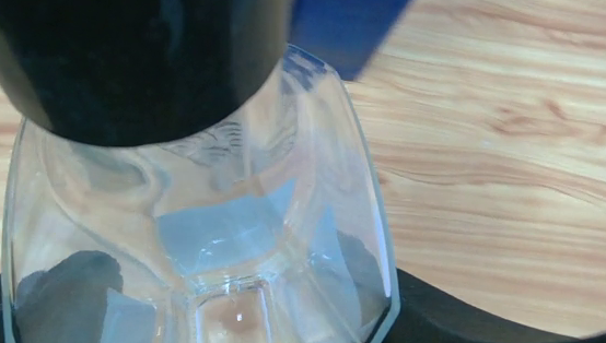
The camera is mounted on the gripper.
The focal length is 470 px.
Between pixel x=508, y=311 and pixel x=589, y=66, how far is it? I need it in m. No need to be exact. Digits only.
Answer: 0.19
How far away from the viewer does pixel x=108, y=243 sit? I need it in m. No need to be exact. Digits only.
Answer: 0.08
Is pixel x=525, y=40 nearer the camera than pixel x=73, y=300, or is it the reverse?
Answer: pixel x=73, y=300
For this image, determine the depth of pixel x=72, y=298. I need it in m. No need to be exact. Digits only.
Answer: 0.08
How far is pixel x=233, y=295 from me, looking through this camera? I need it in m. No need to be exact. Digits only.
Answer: 0.08
